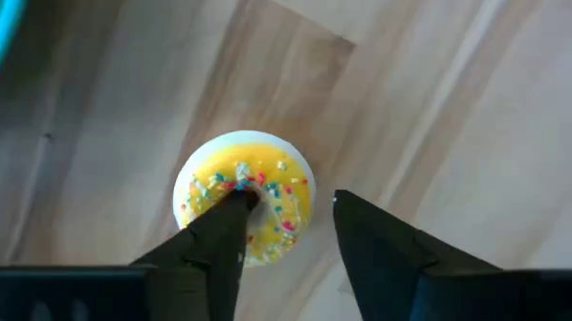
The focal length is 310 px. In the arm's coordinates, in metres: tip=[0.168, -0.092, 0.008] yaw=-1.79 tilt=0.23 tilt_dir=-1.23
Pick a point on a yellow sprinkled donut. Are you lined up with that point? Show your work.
Yellow sprinkled donut: at (245, 160)
Where the gripper would land: (296, 206)
Gap right in the image: about -0.018 m
Gap up in the image: about 0.020 m
Image right, in the arm's axes = (cos(yaw), sin(yaw)) = (cos(-1.79), sin(-1.79)) = (-0.217, -0.976)
Image up, in the arm's axes = (-sin(yaw), cos(yaw)) = (0.976, -0.217)
Move = gap right * image right + gap up * image up = -0.018 * (-0.217, -0.976) + 0.020 * (0.976, -0.217) = (0.023, 0.013) m
Goal = tip + move = (0.168, -0.092) + (0.023, 0.013) = (0.191, -0.079) m
Distance to move = sqrt(0.023^2 + 0.013^2) = 0.026 m
Lined up (within 0.02 m)? 0.026 >= 0.02, so no
